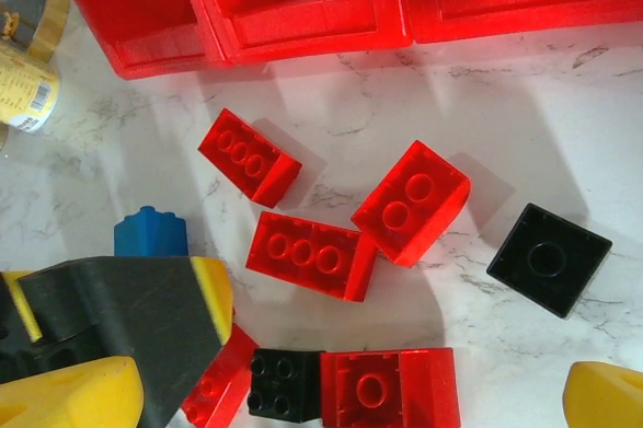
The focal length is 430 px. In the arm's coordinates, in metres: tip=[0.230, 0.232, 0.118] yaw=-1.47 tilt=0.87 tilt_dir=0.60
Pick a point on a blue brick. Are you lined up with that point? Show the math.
Blue brick: pixel (149, 232)
Going straight down, the gripper lands at: (480, 369)
Offset right in the picture ≈ -0.184 m
Offset up in the picture ≈ 0.076 m
Picture right, in the arm's axes = (cos(yaw), sin(yaw)) = (cos(-1.47), sin(-1.47)) = (0.101, -0.995)
Picture up, in the arm's axes = (-sin(yaw), cos(yaw)) = (0.995, 0.101)
Move = offset right · picture right + offset up · picture up = -0.184 · (0.101, -0.995) + 0.076 · (0.995, 0.101) = (0.057, 0.191) m
Goal = tip + move = (0.230, 0.232) + (0.057, 0.191) = (0.287, 0.423) m
Distance to move = √(0.057² + 0.191²) = 0.199 m
Lined up (within 0.02 m)? 0.199 ≥ 0.02, so no
